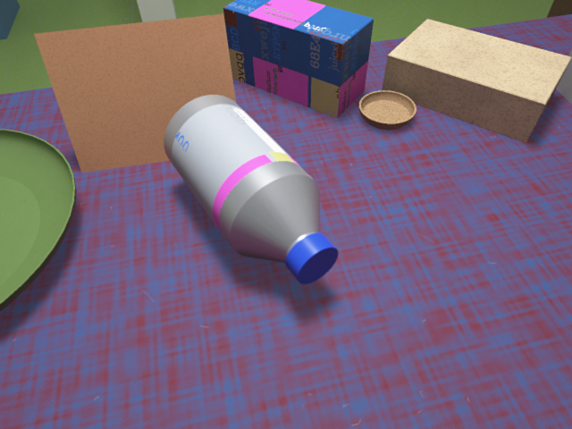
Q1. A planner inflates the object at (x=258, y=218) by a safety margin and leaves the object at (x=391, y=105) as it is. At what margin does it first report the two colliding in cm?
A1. Approx. 11.0 cm

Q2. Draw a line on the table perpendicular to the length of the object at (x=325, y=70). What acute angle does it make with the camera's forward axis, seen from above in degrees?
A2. Approx. 35 deg

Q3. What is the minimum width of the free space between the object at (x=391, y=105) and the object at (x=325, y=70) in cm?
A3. Approx. 1.0 cm

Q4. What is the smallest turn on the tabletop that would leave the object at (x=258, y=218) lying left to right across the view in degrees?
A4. Approx. 57 deg

